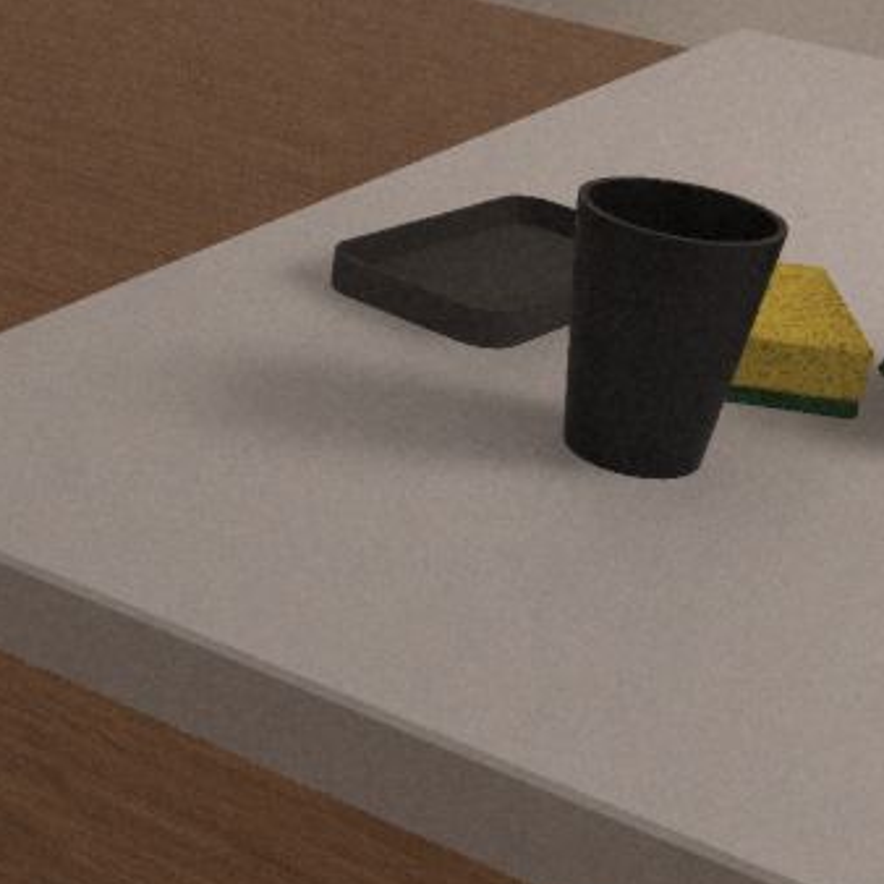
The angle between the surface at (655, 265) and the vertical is 7°.
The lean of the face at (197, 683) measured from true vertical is 0°.
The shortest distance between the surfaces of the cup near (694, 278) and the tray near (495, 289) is 5.8 cm.
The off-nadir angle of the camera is 65°.
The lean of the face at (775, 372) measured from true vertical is 1°.
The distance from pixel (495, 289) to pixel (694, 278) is 18.2 cm.
